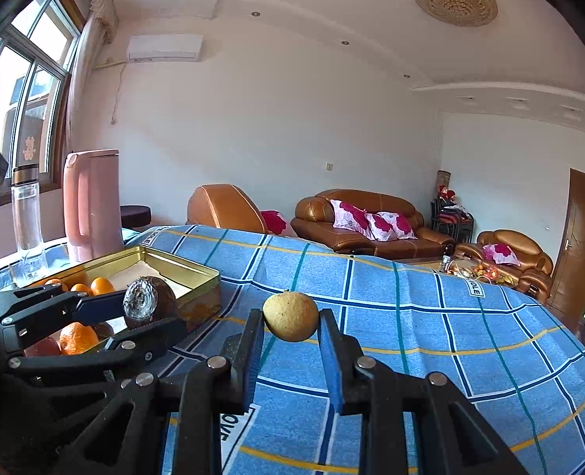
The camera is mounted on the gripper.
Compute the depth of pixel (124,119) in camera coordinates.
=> The camera is 179.0 cm from pixel (124,119).
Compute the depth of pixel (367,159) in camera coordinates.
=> The camera is 310.5 cm from pixel (367,159).
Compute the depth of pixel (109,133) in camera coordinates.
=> The camera is 176.0 cm from pixel (109,133).
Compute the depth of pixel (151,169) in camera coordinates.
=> The camera is 208.7 cm from pixel (151,169).
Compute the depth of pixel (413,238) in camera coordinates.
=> The camera is 275.7 cm from pixel (413,238).
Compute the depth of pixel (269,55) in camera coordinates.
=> The camera is 220.5 cm from pixel (269,55).
